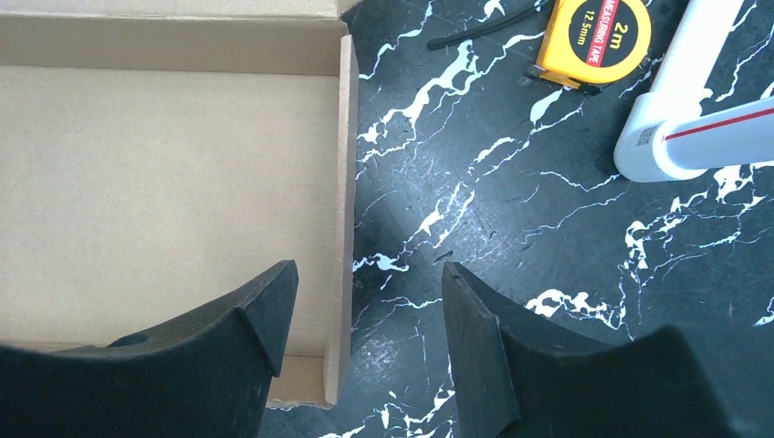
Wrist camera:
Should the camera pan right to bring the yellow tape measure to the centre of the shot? Yes.
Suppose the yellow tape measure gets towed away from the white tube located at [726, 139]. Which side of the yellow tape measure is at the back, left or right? Right.
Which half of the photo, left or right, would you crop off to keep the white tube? Left.
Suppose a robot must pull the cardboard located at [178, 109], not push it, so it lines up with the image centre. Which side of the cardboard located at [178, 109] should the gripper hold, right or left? Right.
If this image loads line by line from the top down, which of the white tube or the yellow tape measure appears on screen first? The yellow tape measure.
